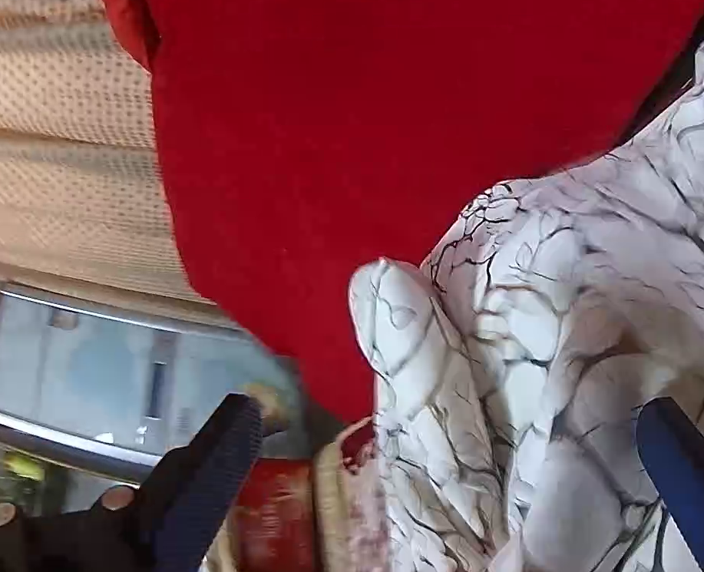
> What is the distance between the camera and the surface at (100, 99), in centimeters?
Approx. 82 cm
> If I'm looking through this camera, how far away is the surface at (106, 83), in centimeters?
Approx. 79 cm
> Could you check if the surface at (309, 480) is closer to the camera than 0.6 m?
No
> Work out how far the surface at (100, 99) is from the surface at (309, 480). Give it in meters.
Approx. 0.94 m
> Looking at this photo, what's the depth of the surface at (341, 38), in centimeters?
Approx. 33 cm
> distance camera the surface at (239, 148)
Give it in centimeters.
Approx. 54 cm
